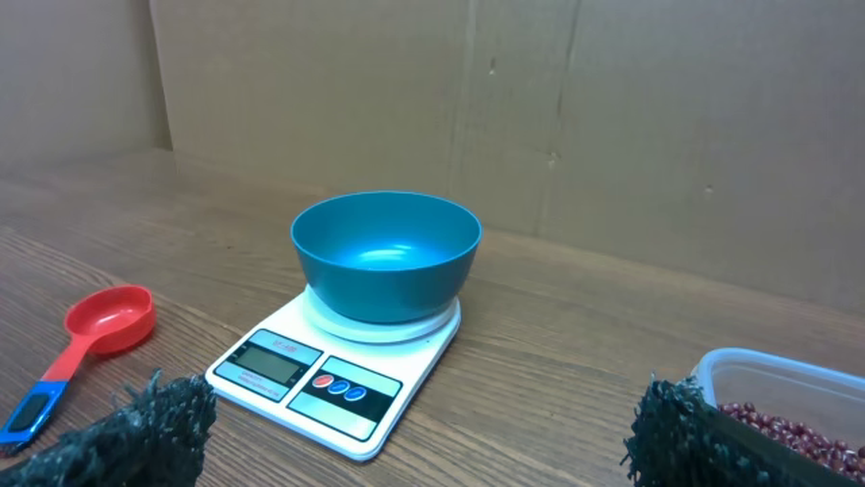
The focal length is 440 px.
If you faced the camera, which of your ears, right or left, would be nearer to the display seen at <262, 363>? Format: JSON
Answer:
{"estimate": "right"}
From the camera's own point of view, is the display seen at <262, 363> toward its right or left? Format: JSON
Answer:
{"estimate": "left"}
